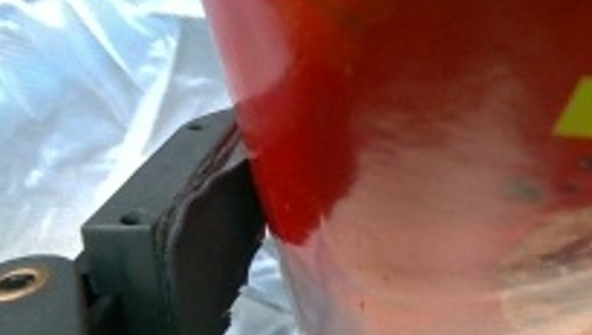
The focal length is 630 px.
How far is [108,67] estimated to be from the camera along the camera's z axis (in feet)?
1.158

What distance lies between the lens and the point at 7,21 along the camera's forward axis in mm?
316

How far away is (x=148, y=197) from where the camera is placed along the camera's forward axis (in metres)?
0.078

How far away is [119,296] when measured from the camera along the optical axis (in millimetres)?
75

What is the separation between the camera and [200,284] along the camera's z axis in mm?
80

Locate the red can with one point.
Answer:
[498,62]

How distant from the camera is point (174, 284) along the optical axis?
0.244 ft

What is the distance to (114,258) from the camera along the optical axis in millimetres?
74
